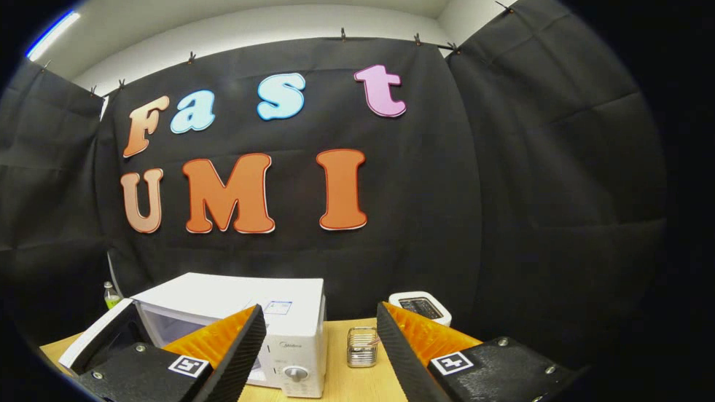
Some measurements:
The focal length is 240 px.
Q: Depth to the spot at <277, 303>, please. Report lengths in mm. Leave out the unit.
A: 391
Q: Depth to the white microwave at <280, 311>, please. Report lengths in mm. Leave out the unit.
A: 355
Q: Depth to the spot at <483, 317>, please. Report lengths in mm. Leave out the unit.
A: 719
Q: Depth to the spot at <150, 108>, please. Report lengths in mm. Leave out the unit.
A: 640
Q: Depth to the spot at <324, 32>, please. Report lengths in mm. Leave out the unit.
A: 929
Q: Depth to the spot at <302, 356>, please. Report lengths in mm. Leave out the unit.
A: 284
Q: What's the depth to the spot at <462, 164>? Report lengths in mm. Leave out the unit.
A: 827
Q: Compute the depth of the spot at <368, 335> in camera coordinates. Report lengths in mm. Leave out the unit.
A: 522
